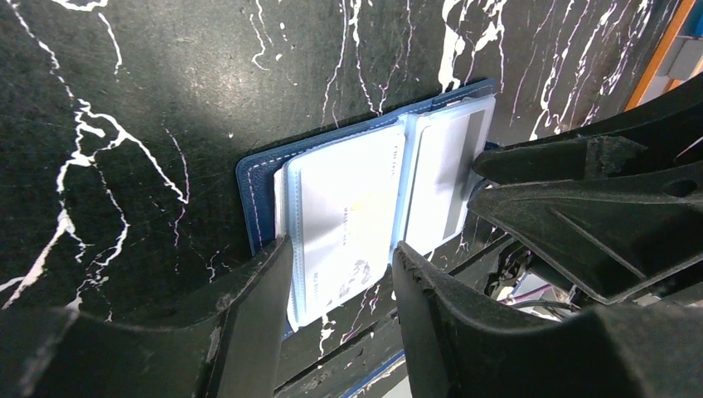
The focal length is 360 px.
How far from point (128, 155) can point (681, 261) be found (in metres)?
0.20

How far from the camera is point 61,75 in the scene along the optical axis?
0.269 feet

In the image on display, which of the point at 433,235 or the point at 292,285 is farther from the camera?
the point at 433,235

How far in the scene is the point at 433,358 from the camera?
0.262 feet

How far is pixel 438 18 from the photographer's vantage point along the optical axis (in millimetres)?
154

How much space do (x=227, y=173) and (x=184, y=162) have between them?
0.61 inches

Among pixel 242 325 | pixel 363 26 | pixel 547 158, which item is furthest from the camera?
pixel 547 158

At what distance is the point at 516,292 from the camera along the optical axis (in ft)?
1.63

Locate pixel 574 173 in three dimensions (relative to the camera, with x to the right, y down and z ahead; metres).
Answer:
(0.121, -0.015, 0.187)

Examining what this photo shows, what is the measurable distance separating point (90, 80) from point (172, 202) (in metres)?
0.04

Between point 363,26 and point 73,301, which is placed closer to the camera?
point 73,301

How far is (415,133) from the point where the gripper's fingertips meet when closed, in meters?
0.06

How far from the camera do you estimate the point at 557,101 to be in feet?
0.95

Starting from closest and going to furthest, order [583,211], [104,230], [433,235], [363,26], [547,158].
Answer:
1. [104,230]
2. [363,26]
3. [583,211]
4. [547,158]
5. [433,235]

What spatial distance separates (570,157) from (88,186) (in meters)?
0.21

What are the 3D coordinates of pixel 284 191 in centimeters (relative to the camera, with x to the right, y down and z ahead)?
(-2.3, -0.4, 13.7)

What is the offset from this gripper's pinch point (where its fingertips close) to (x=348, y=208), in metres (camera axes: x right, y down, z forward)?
(0.004, -0.015, 0.012)

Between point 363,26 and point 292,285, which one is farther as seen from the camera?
point 292,285

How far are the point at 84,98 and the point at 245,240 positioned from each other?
0.07m

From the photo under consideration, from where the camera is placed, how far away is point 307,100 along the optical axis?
0.428 ft

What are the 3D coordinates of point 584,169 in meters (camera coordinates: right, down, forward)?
(0.124, -0.017, 0.184)

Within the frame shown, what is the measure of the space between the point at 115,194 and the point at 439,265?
0.24 m

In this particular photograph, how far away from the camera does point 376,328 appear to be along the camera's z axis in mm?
275

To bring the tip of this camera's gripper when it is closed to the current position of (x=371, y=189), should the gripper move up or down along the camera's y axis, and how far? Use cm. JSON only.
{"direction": "up", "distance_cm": 2.4}

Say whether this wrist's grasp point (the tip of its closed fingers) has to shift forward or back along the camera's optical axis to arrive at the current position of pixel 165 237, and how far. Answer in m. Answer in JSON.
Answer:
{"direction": "back", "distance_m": 0.031}

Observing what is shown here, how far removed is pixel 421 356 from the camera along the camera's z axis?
0.09m

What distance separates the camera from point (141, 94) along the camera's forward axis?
9.5 centimetres
